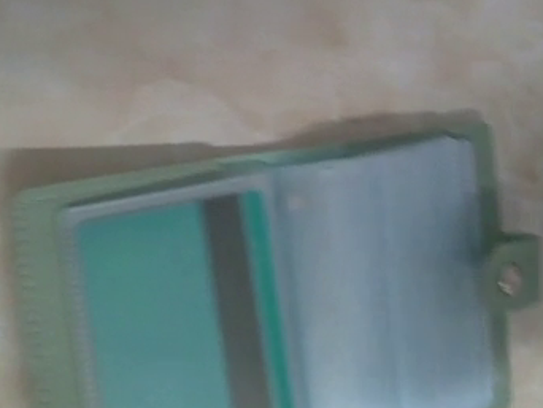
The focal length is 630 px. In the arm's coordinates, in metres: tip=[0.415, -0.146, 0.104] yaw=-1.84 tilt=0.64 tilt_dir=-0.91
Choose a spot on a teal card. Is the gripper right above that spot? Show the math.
Teal card: pixel (150, 346)
Where the gripper would land: (134, 271)
Offset right in the picture ~ 0.004 m
Offset up in the picture ~ -0.020 m
Picture right, in the arm's axes = (cos(yaw), sin(yaw)) = (cos(-1.84), sin(-1.84)) = (-0.266, -0.964)
Picture up, in the arm's axes = (-sin(yaw), cos(yaw)) = (0.964, -0.266)
Move = offset right * picture right + offset up * picture up = 0.004 * (-0.266, -0.964) + (-0.020) * (0.964, -0.266) = (-0.020, 0.001) m
New position = tip + move = (0.415, -0.146) + (-0.020, 0.001) = (0.395, -0.145) m
Distance to move = sqrt((-0.020)**2 + 0.001**2) = 0.02002 m
Lined up (within 0.02 m)? 0.02002 >= 0.02, so no
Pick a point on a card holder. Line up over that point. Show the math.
Card holder: pixel (386, 284)
Where the gripper would land: (134, 271)
Offset right in the picture ~ 0.082 m
Offset up in the picture ~ -0.011 m
Picture right, in the arm's axes = (cos(yaw), sin(yaw)) = (cos(-1.84), sin(-1.84)) = (-0.266, -0.964)
Picture up, in the arm's axes = (-sin(yaw), cos(yaw)) = (0.964, -0.266)
Move = offset right * picture right + offset up * picture up = 0.082 * (-0.266, -0.964) + (-0.011) * (0.964, -0.266) = (-0.032, -0.076) m
New position = tip + move = (0.415, -0.146) + (-0.032, -0.076) = (0.383, -0.222) m
Distance to move = sqrt((-0.032)**2 + (-0.076)**2) = 0.082 m
Lined up before moving (within 0.02 m)? 0.082 >= 0.02, so no
